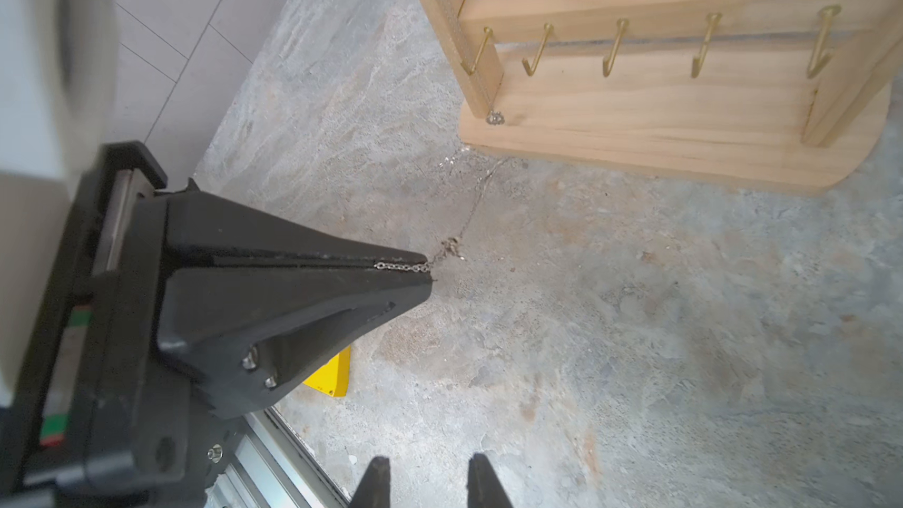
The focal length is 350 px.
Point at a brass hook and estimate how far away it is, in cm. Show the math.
Location: (714, 17)
Opposite edges: (691, 75), (715, 13)
Span in the image = √((715 − 691)² + (75 − 13)²) = 66 px
Actual span ≈ 3.1 cm
Distance = focal length × actual span / span in the image = 350 × 3.1 / 66 = 16.4 cm
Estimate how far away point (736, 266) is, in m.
0.215
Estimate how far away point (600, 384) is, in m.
0.232
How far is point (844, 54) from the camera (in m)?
0.179
